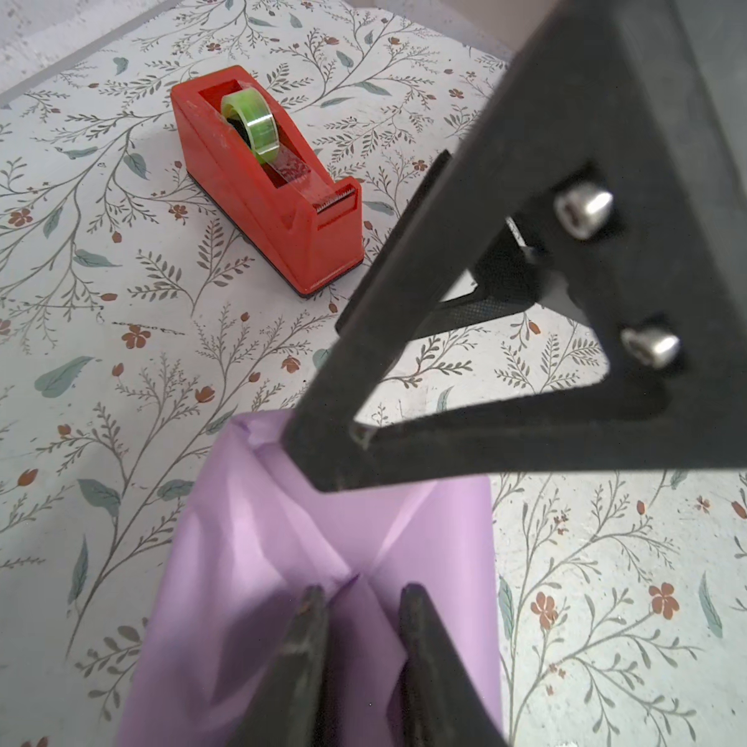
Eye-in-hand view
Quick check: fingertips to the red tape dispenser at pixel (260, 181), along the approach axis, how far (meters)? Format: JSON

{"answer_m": 0.233}

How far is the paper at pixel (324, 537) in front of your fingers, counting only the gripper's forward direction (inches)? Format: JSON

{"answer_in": 0.5}

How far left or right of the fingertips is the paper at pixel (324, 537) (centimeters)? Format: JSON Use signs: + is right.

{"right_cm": -1.0}

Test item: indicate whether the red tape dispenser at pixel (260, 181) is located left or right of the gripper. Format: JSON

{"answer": "left"}

